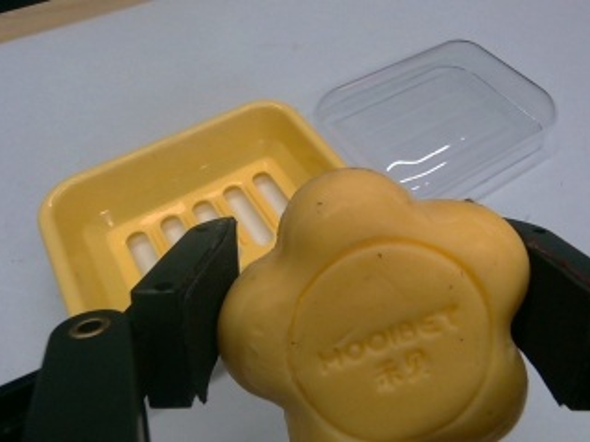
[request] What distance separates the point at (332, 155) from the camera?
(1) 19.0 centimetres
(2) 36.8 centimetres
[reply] (1)
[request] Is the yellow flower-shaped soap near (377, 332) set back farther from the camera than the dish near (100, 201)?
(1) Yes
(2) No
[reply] (2)
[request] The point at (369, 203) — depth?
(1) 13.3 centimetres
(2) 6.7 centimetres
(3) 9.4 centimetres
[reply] (2)
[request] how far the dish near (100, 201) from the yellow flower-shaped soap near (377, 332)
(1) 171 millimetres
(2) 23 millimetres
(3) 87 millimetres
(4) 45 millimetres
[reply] (1)
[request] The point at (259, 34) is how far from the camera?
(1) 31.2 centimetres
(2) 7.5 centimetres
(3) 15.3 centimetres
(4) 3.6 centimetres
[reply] (1)
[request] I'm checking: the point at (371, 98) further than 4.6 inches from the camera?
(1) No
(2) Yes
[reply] (2)
